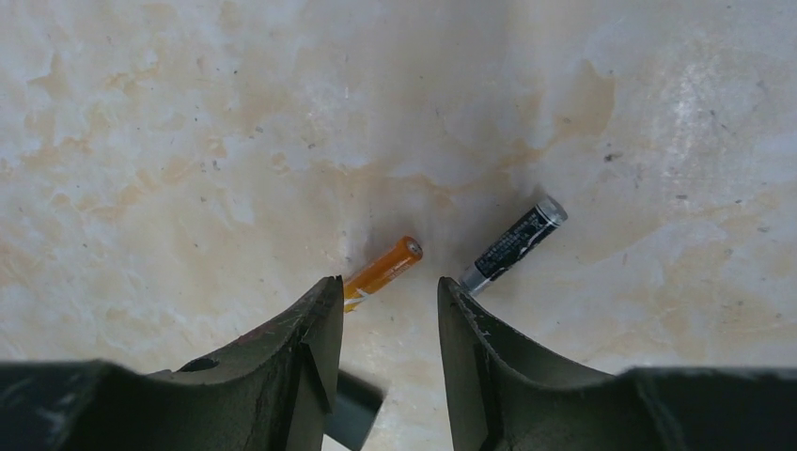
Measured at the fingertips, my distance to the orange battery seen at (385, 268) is 6 mm.
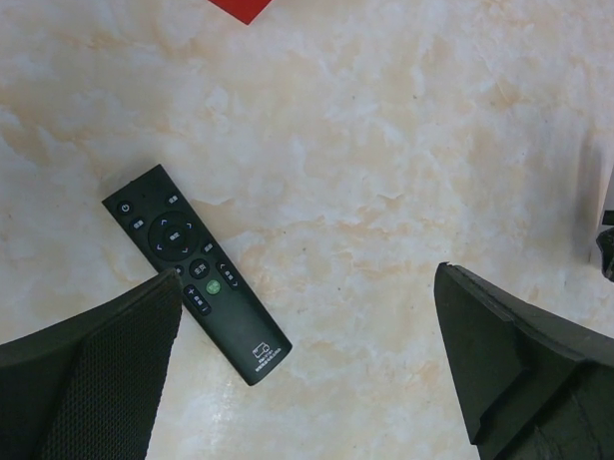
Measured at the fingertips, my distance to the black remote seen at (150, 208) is 141 mm.
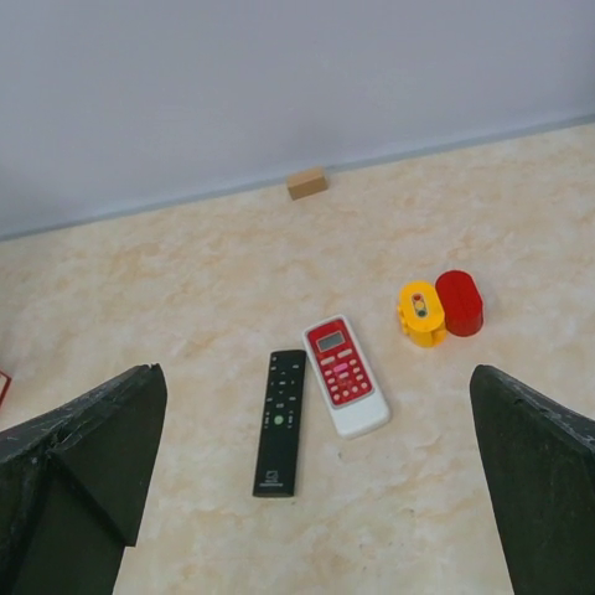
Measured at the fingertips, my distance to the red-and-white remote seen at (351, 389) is 380 mm.
